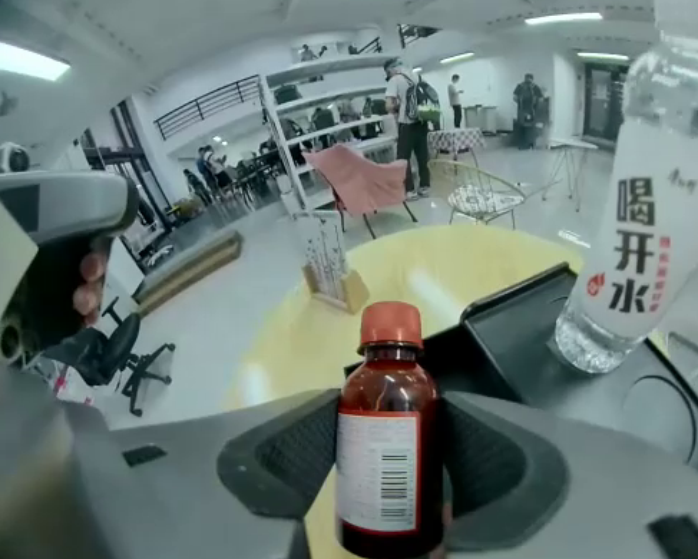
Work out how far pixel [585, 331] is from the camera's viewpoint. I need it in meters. 0.097m.
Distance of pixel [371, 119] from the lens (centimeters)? 253.4cm.
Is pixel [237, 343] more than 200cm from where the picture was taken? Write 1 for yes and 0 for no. 0
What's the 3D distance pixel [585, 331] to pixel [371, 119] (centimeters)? 327.5cm.
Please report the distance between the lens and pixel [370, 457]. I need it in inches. 2.8in.
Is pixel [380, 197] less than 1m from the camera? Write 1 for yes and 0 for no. 0
